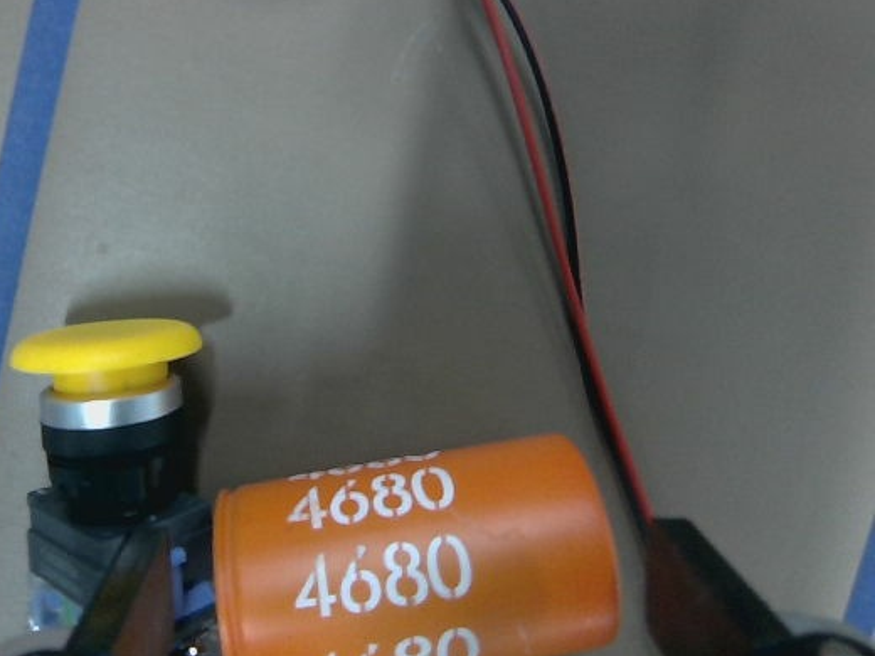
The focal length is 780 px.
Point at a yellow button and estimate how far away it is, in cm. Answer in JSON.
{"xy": [106, 359], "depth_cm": 15.2}
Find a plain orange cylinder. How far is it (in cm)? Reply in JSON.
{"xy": [473, 554], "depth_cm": 15.5}
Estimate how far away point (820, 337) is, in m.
0.204
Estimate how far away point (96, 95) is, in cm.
18.5
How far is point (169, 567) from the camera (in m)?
0.146
